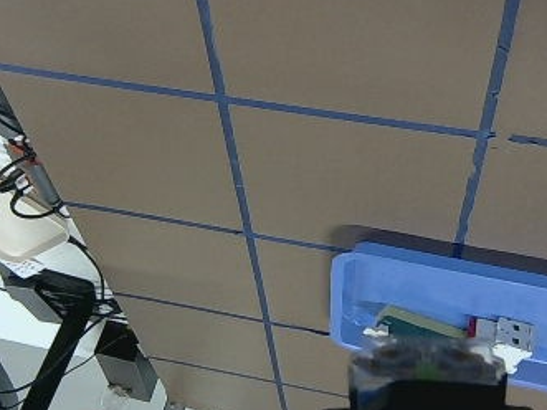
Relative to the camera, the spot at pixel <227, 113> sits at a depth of 72.9 cm.
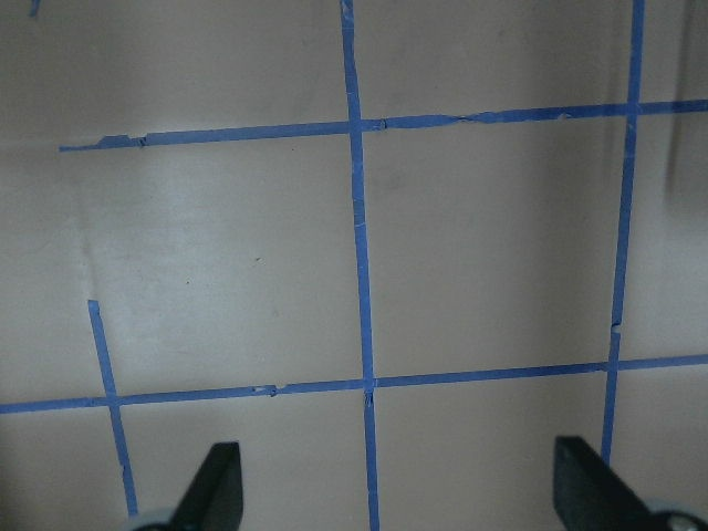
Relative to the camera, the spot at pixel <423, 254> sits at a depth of 46.8 cm.
